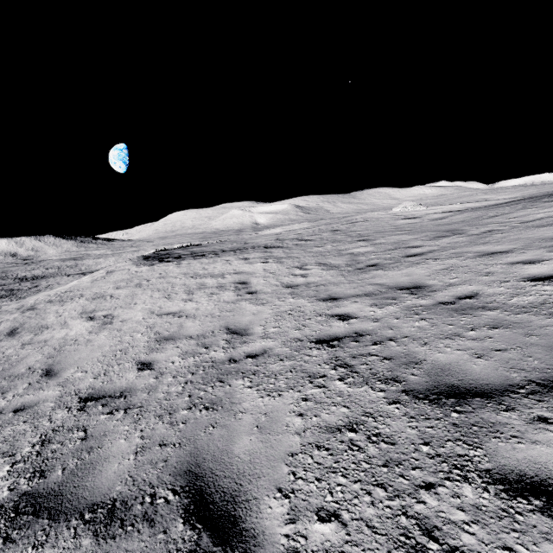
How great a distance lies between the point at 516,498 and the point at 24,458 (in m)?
5.02

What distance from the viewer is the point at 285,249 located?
14.8 metres

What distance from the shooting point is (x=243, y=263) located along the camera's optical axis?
13.2 m

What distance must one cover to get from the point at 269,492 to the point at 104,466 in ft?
6.46

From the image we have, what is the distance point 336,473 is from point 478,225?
1156cm

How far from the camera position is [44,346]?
26.1 ft

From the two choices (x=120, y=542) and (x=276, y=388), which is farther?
(x=276, y=388)

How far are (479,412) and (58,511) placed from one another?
3971 mm

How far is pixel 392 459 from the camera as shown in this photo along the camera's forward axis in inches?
89.7

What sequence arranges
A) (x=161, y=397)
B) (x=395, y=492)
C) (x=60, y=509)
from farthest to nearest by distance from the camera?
(x=161, y=397), (x=60, y=509), (x=395, y=492)

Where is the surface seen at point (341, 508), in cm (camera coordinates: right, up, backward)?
(47, -168, -201)

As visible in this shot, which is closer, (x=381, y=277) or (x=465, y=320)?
(x=465, y=320)

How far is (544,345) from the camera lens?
3.25 m

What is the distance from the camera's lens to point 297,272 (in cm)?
1020

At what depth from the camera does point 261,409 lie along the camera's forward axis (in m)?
3.42

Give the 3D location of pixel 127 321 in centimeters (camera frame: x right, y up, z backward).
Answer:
(-466, -142, -864)

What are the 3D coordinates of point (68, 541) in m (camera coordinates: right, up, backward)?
(-1.69, -2.15, -2.25)

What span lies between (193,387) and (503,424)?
382 centimetres

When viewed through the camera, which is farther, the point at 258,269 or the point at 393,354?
the point at 258,269

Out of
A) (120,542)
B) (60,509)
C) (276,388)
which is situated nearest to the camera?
(120,542)

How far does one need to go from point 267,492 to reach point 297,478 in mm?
273

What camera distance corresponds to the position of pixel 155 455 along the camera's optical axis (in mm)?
3018

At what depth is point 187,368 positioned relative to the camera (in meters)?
5.11
